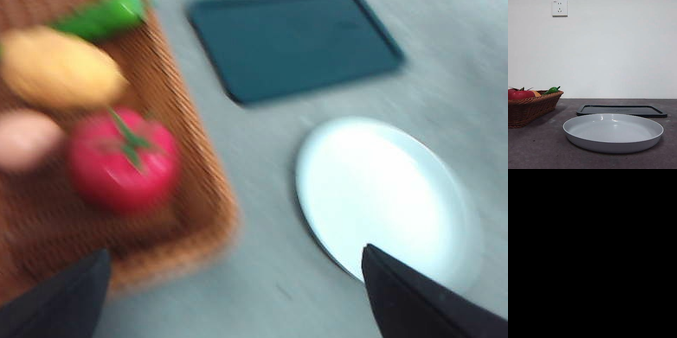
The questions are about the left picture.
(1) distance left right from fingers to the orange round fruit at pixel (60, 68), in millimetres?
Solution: left by 144
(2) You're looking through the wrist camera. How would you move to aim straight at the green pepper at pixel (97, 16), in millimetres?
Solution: left by 130, up by 71
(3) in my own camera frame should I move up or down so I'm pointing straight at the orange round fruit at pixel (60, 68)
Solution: up
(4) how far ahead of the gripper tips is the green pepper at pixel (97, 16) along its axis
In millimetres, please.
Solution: 282
